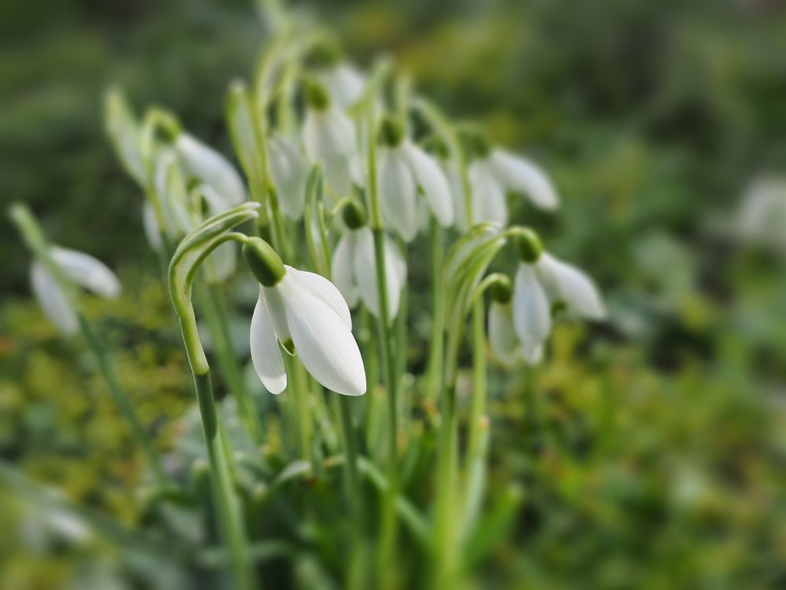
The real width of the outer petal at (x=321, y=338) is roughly 0.8 cm.
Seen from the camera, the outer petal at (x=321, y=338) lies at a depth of 17.6 cm.
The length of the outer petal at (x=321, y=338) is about 2.1 cm.
